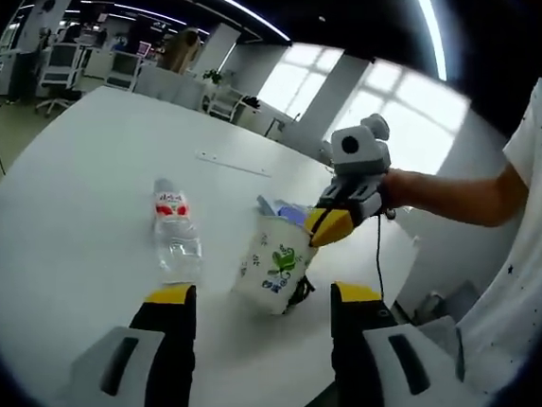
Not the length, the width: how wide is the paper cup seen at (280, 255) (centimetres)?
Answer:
6 cm
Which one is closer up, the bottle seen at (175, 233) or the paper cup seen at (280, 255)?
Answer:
The paper cup
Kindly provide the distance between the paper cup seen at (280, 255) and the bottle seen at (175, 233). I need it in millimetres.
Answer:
129 mm
